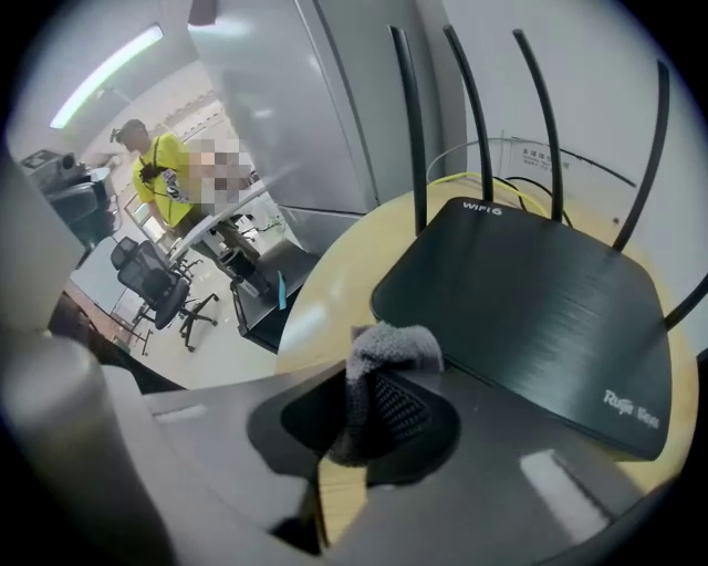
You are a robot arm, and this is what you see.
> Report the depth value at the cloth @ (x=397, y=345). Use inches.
4 in
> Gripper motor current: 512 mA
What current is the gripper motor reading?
The gripper motor current is 512 mA.
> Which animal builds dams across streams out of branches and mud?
The beaver
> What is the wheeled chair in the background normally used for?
It is normally used for sitting at a desk.
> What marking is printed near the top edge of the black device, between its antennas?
White "WiFi 6" lettering
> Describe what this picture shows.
A fisheye view from a gripper shows a grey fuzzy cloth by its jaws and a black router on a round wooden surface, with a person in a yellow shirt and an office chair in the room behind.
